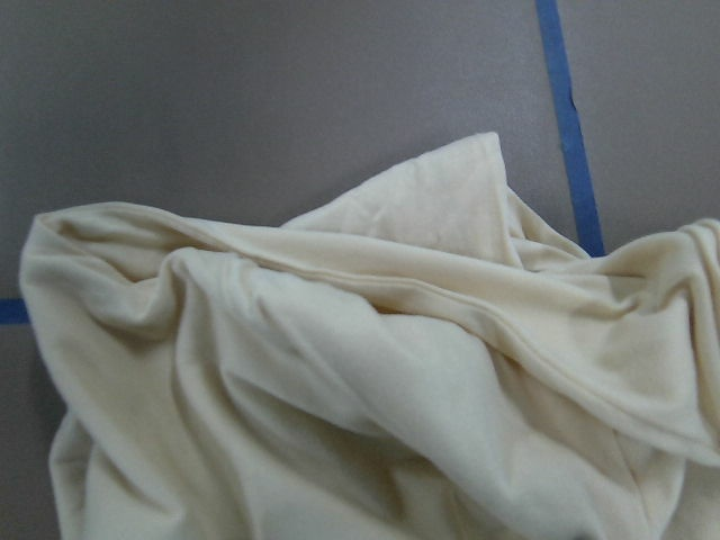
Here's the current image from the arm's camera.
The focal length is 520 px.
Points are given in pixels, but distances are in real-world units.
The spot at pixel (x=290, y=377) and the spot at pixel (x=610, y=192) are 15.4 centimetres apart.
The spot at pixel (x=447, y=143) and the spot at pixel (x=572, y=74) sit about 6.6 centimetres from each other.
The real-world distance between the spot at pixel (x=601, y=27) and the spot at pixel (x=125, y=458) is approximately 26.4 centimetres.
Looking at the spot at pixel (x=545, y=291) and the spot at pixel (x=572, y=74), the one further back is the spot at pixel (x=572, y=74).
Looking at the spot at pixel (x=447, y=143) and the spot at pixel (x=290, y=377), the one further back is the spot at pixel (x=447, y=143).
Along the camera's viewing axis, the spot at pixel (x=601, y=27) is 23.9 centimetres out.
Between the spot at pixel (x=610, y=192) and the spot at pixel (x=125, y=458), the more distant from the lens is the spot at pixel (x=610, y=192).
